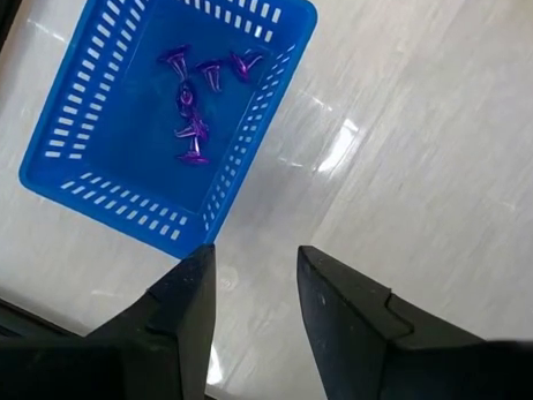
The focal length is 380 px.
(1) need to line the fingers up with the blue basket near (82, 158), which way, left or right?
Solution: Left
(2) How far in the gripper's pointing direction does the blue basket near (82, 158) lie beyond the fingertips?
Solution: Roughly 14.3 cm
